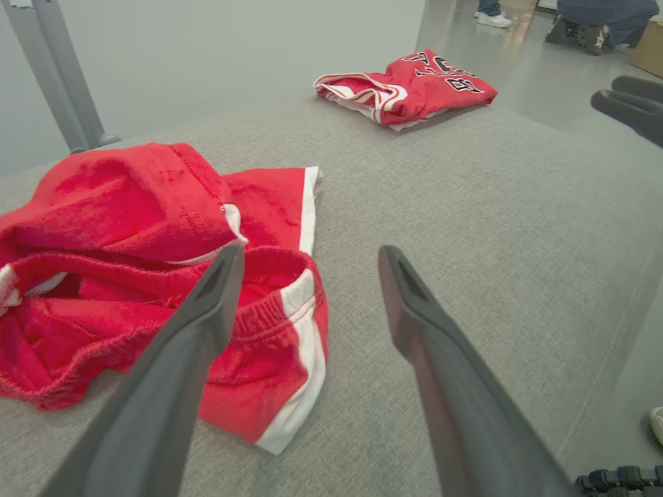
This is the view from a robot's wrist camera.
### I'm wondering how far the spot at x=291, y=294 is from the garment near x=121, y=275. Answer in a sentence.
The vector from the garment near x=121, y=275 to the spot at x=291, y=294 has a length of 3.7 in.

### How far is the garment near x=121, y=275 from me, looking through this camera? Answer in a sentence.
The garment near x=121, y=275 appears at a camera distance of 6.6 in.

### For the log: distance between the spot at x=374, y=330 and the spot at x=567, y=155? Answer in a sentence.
The spot at x=567, y=155 lies at a distance from the spot at x=374, y=330 of about 13.6 in.

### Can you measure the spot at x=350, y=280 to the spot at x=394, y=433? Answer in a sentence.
From the spot at x=350, y=280 to the spot at x=394, y=433 it is 3.7 in.

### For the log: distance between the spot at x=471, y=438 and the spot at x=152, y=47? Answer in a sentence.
distance from the spot at x=471, y=438 to the spot at x=152, y=47 is roughly 28.9 in

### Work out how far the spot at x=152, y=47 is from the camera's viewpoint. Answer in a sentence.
The image puts the spot at x=152, y=47 at a depth of 22.5 in.

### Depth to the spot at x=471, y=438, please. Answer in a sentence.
Looking through the camera, the spot at x=471, y=438 is about 2.4 in away.

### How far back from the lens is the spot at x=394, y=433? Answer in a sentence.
Looking through the camera, the spot at x=394, y=433 is about 6.9 in away.

